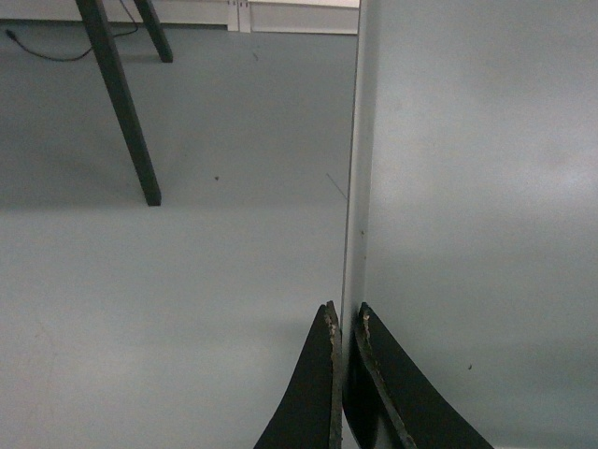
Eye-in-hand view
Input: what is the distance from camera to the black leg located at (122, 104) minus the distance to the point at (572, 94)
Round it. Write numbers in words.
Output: seventy centimetres
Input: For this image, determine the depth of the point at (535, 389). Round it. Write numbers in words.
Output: eleven centimetres
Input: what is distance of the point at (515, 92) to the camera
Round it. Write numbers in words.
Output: eleven centimetres
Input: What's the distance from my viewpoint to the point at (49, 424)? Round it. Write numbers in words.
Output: eighty-one centimetres
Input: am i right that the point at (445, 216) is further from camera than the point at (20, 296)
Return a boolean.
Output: false
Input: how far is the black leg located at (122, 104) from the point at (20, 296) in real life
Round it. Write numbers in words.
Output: fifty-three centimetres
